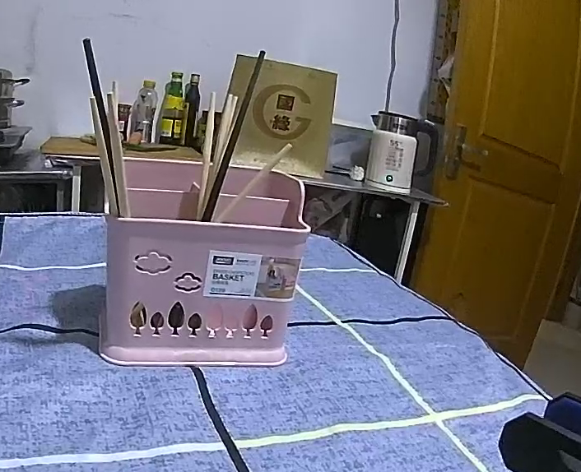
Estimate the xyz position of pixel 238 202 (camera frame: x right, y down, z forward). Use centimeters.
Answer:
(-4.0, -2.6, 39.2)

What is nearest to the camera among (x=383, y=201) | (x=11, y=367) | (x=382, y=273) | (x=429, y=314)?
(x=11, y=367)

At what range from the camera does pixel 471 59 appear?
158.3 centimetres

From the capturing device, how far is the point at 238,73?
1.319 m

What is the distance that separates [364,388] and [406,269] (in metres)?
1.381

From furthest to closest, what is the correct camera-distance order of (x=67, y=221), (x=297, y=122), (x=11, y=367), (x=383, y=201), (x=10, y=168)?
(x=383, y=201)
(x=297, y=122)
(x=10, y=168)
(x=67, y=221)
(x=11, y=367)

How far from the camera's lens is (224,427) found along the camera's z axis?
296mm

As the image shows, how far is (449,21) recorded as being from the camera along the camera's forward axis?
1912 mm

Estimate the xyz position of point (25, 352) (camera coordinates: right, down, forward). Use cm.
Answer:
(-19.1, 7.9, 32.3)

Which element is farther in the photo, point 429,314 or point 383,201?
point 383,201

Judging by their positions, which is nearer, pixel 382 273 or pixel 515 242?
pixel 382 273

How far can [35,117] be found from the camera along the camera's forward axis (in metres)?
1.524

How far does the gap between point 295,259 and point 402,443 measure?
0.150 metres

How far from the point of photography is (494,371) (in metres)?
0.450

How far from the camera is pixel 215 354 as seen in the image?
36.9 cm

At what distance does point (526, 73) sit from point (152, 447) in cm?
188.4

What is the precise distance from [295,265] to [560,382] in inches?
95.67

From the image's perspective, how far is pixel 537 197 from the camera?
1.872 metres

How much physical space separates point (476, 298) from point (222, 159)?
1719 mm

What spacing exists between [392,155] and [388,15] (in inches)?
28.89

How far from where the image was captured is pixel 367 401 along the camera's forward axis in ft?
1.179

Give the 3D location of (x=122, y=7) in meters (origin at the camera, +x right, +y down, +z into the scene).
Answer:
(-0.508, -0.806, 1.536)

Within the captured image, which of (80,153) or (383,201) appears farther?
(383,201)
